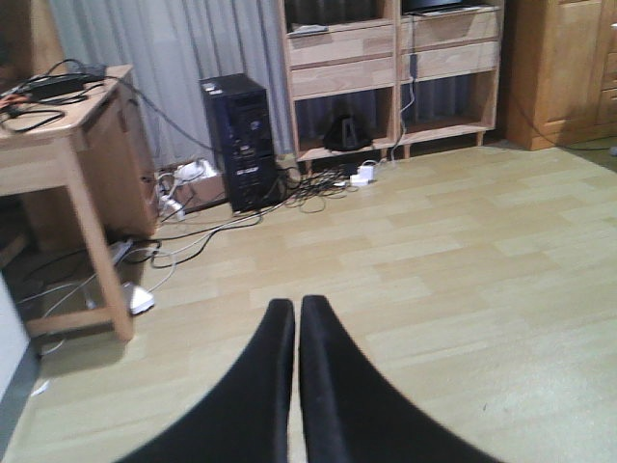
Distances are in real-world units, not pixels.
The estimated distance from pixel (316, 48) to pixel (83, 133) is 1.36 metres.
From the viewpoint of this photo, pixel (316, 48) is 2.41 metres away.
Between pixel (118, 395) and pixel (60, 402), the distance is 0.16 metres.
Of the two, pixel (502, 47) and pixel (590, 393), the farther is pixel (502, 47).
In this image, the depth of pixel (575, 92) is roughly 2.58 metres.
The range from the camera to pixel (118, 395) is 1.35 metres.
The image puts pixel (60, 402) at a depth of 1.36 metres.
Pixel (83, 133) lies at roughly 1.43 metres from the camera.
